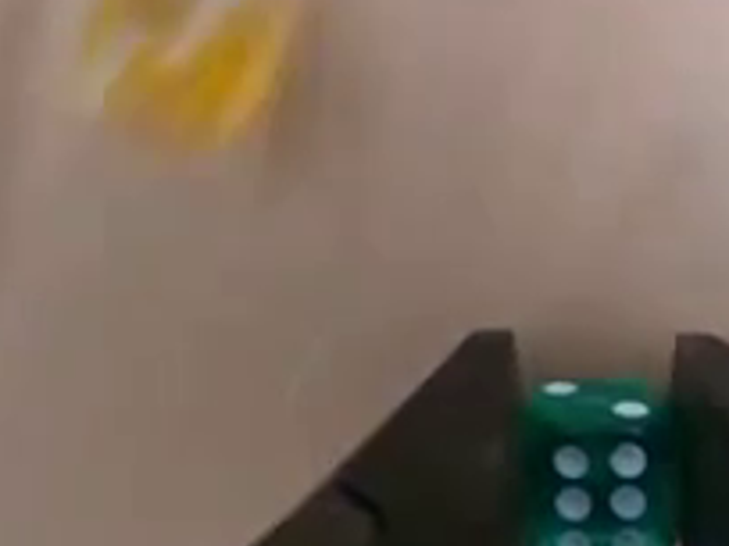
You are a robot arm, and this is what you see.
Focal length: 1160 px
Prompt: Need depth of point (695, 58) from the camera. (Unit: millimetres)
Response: 102 mm

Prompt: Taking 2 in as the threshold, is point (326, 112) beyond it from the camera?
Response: Yes

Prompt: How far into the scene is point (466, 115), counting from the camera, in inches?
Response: 4.2 in

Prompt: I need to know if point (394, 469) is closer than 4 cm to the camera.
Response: No

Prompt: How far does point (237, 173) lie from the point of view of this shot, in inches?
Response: 4.3 in

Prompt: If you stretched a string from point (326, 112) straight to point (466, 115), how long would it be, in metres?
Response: 0.013 m

